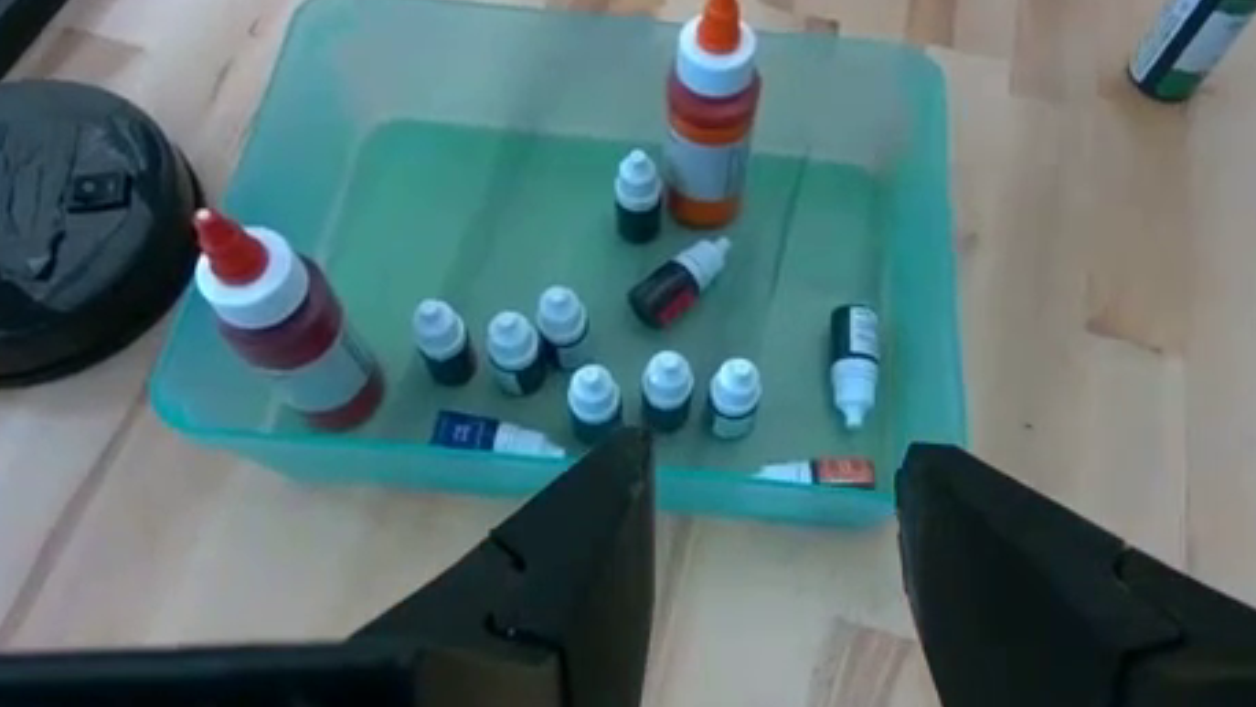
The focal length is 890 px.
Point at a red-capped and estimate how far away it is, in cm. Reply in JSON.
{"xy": [234, 250], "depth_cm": 24.3}
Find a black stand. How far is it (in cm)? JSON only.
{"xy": [6, 234], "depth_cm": 33.3}
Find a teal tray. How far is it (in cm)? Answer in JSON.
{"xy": [453, 116], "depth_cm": 40.1}
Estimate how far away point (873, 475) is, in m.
0.335
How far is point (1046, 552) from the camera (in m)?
0.074
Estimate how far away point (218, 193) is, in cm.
37.7
